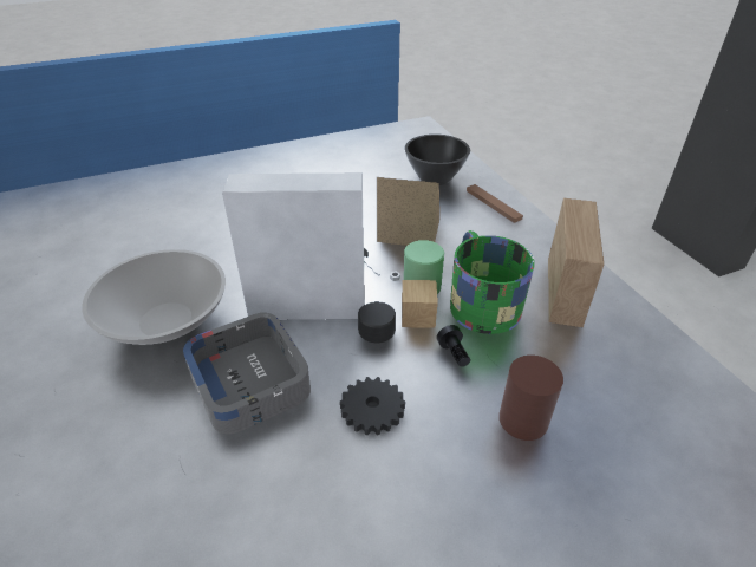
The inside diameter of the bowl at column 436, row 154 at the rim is 7.7 centimeters.
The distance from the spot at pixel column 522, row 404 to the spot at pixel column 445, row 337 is 10.6 centimeters.
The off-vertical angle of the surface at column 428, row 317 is 0 degrees.
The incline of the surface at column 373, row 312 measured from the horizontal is 0 degrees.
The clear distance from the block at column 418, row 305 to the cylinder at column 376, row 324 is 0.6 centimeters.
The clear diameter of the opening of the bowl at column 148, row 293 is 11.7 centimeters.
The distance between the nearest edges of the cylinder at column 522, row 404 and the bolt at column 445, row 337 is 4.4 centimeters.
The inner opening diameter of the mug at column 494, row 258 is 6.8 centimeters.
